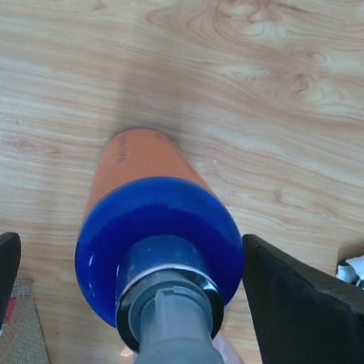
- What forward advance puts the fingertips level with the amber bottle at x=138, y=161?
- Approximately 2.3 cm
